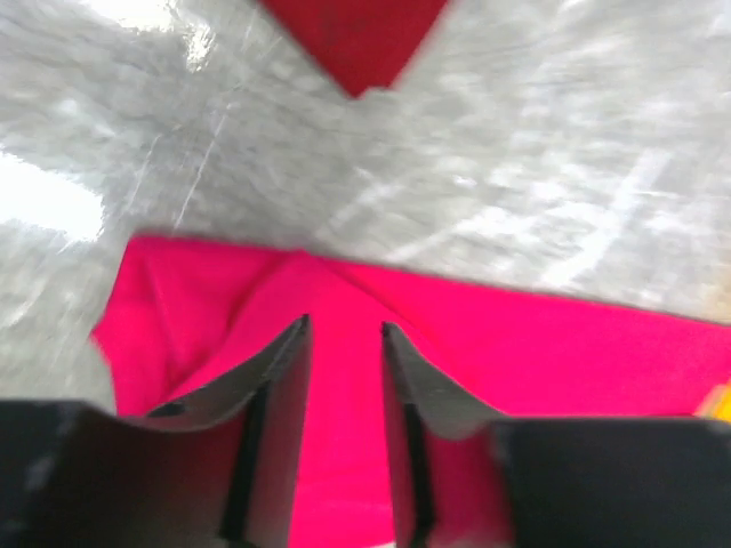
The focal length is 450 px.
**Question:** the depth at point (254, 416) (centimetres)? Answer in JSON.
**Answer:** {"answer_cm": 7.4}

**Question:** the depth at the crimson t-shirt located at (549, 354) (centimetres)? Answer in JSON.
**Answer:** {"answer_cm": 37.5}

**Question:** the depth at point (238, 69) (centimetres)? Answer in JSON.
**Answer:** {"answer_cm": 20.0}

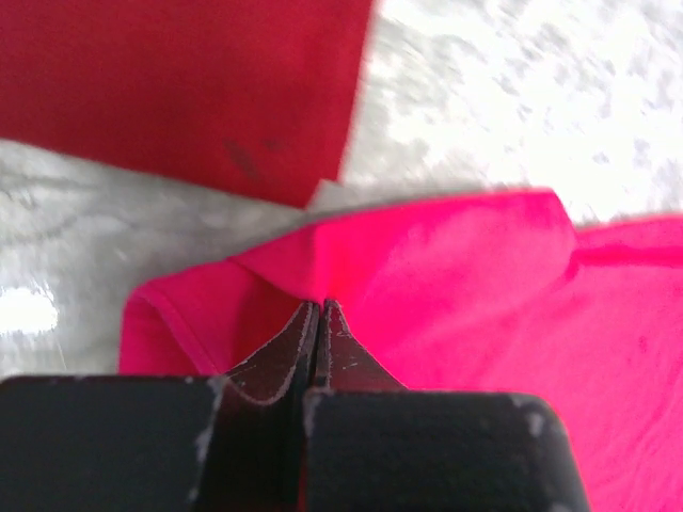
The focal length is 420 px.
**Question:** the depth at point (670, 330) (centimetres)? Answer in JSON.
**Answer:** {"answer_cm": 39.0}

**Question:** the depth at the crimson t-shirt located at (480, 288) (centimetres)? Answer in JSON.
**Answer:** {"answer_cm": 22.6}

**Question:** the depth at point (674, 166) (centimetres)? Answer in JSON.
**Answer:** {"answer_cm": 32.3}

